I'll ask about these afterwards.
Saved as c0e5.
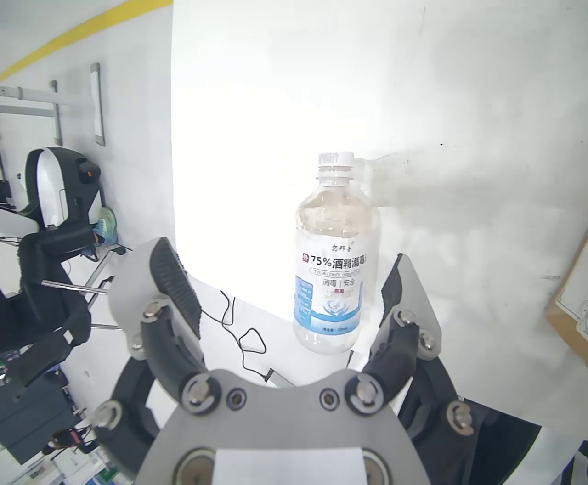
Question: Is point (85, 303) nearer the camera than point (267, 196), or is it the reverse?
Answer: point (267, 196)

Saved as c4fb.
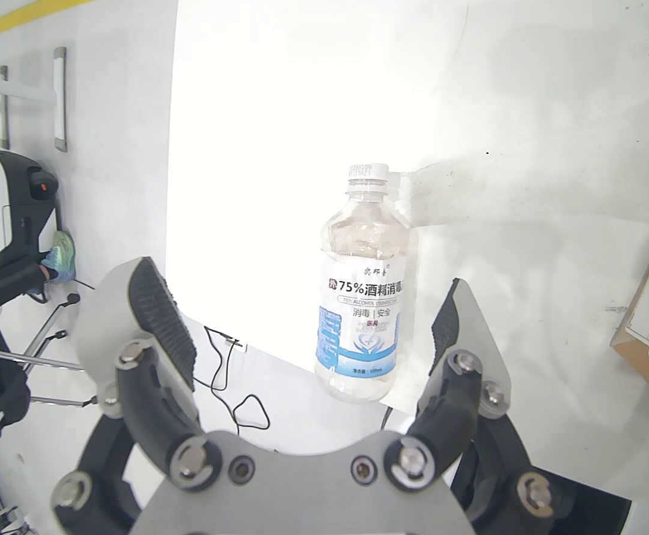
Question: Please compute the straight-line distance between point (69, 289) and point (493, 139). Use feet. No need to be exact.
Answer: 7 feet

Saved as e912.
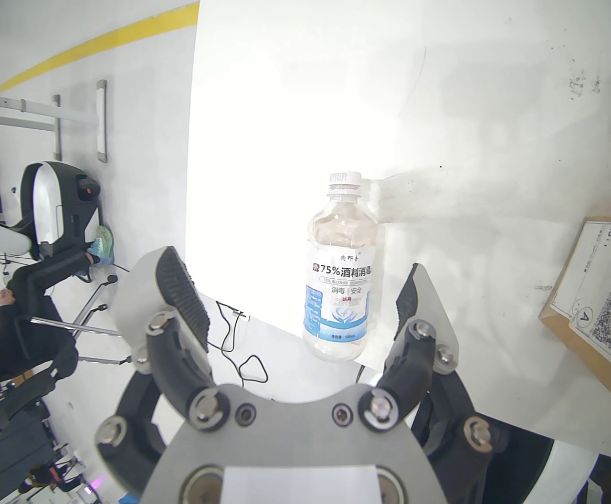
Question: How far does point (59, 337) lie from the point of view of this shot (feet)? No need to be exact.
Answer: 4 feet

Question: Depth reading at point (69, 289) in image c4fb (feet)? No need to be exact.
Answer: 5 feet

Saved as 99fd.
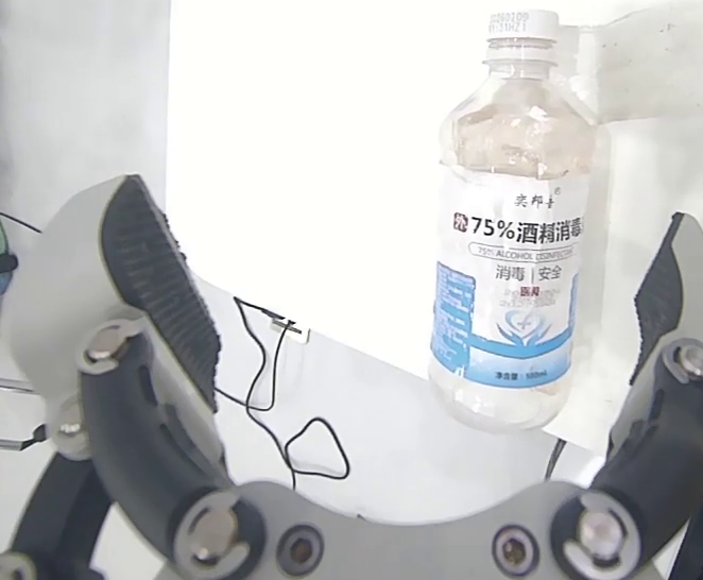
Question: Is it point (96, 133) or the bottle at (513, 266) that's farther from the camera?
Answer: point (96, 133)

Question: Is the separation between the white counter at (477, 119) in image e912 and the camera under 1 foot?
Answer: yes

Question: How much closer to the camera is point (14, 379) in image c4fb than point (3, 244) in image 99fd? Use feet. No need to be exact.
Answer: 2 feet

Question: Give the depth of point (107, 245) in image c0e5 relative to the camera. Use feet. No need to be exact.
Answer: 5 feet

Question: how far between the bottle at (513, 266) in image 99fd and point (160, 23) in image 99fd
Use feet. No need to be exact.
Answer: 4 feet

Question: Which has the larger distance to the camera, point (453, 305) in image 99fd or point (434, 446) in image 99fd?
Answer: point (434, 446) in image 99fd

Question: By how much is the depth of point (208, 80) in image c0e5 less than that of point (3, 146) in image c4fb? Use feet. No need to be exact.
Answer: 4 feet

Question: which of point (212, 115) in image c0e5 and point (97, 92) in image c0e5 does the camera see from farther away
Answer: point (97, 92) in image c0e5

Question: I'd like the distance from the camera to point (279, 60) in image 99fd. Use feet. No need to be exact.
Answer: 1 foot

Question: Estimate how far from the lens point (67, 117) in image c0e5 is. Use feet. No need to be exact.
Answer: 5 feet

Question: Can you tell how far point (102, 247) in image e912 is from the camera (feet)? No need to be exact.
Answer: 5 feet

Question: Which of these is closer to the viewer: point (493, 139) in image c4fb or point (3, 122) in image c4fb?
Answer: point (493, 139) in image c4fb

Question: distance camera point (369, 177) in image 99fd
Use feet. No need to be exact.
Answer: 1 foot

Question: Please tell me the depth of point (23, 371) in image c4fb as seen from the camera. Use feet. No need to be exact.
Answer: 4 feet

